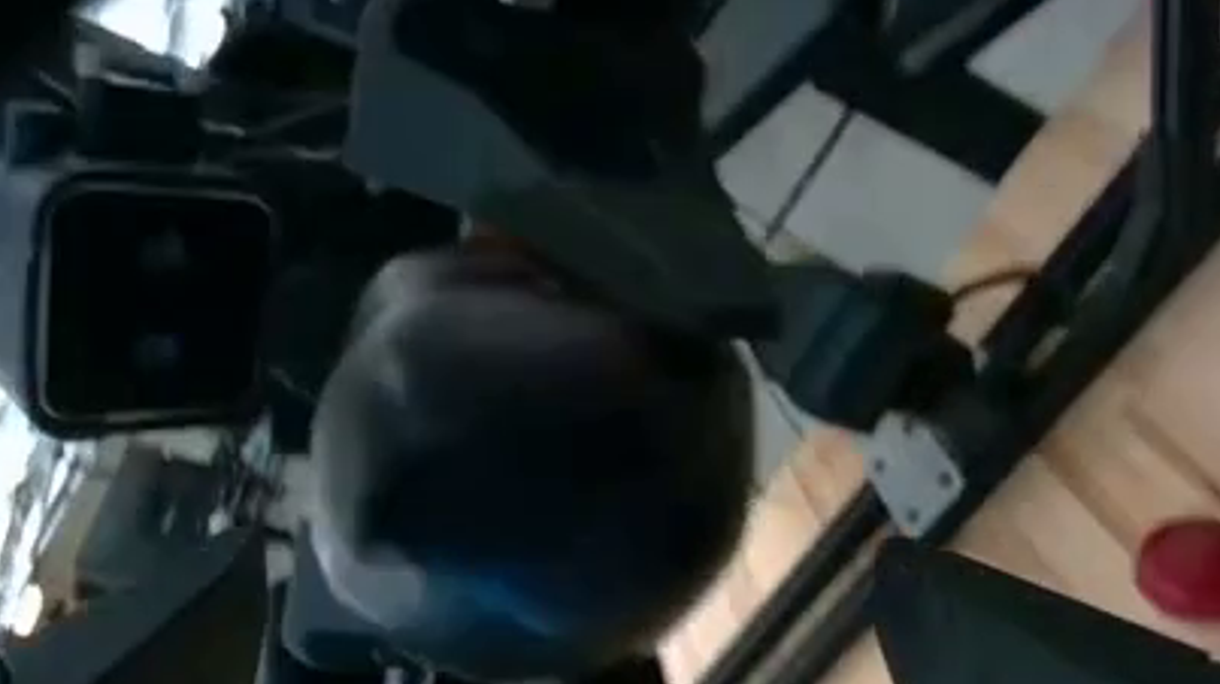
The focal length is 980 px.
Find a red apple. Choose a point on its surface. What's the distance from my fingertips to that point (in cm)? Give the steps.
Where the fingertips would meet: at (574, 573), depth ≈ 11.0 cm
Red apple: at (1197, 561), depth ≈ 40.2 cm
Forward = object depth − fingertip depth = 40.2 − 11.0 = 29.2 cm
Right of the fingertips ≈ 28.6 cm
Down from the fingertips ≈ 4.7 cm
Total distance = √(forward² + right² + down²) = √(29.2² + 28.6² + 4.7²) = 41.1 cm
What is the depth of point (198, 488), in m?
4.242
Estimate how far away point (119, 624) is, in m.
0.080
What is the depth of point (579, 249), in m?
0.117
